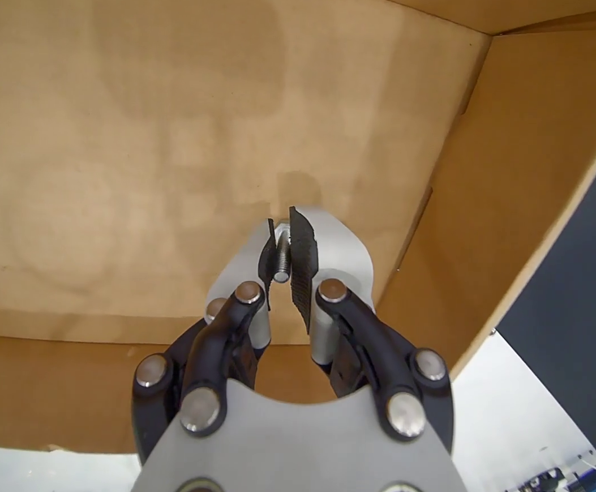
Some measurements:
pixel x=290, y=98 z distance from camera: 110mm
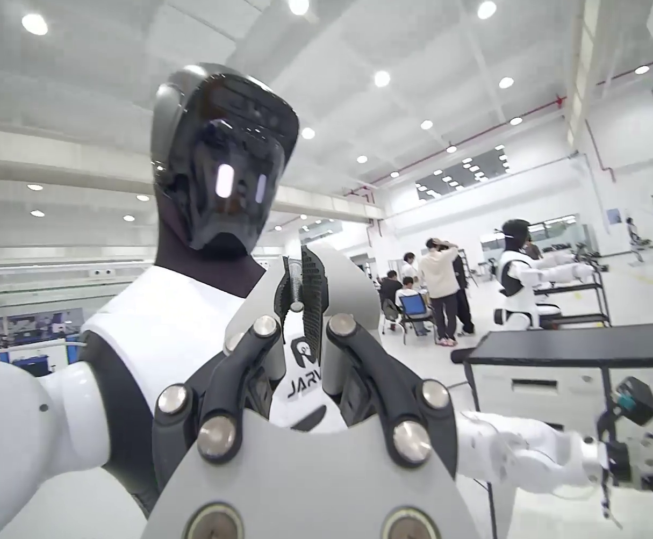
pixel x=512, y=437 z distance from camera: 397mm
